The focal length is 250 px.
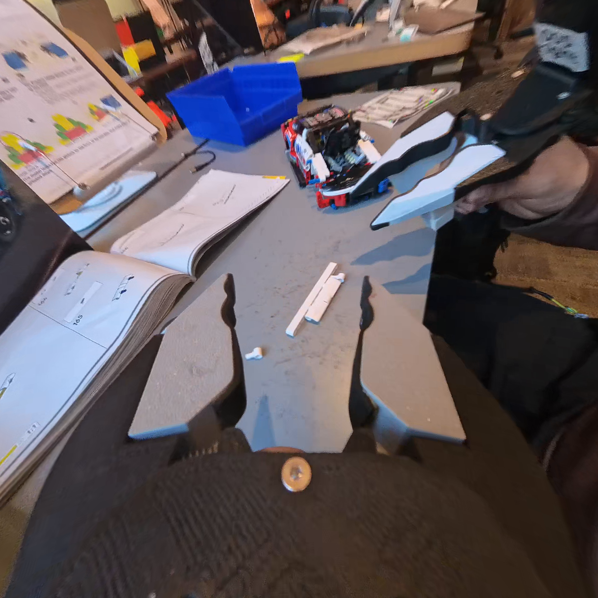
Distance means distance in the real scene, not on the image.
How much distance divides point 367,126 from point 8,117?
1.999ft

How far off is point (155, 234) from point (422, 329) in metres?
0.434

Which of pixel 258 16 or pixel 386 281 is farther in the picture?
pixel 258 16

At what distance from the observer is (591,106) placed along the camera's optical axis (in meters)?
0.185

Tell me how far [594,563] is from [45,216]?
62.9cm

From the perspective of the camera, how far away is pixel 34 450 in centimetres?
21.9

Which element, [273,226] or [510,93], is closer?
[510,93]

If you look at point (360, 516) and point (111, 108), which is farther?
point (111, 108)

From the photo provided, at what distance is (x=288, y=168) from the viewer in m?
0.482

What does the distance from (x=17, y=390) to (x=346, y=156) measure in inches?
19.80

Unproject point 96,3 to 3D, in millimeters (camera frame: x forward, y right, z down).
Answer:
(1399, -1132, -1647)

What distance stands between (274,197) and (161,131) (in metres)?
0.362

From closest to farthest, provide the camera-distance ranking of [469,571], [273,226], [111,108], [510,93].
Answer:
1. [469,571]
2. [510,93]
3. [273,226]
4. [111,108]

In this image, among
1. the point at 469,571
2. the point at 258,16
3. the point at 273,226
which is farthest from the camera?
the point at 258,16

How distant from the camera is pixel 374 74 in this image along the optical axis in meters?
0.629

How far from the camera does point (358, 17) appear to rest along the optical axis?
71.6 centimetres

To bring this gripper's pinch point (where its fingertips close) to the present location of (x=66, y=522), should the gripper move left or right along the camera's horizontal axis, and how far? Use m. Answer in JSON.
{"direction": "left", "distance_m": 0.043}

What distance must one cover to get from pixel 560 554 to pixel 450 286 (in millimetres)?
385

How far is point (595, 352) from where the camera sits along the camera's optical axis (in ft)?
0.841

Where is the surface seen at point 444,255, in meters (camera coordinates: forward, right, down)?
(0.942, 0.548, -0.162)

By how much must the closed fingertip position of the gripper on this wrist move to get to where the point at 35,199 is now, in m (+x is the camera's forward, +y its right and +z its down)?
(0.185, -0.354, -0.119)

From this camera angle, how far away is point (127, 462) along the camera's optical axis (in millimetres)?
55

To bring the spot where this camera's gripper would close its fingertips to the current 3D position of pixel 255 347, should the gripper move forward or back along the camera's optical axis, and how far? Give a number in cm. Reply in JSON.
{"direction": "forward", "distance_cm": 10.0}

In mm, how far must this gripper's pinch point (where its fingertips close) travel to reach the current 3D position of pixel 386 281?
150

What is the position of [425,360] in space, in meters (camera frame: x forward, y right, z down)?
(0.080, 0.040, 0.020)

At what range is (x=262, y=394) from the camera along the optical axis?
0.725ft

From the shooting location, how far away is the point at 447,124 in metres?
0.213
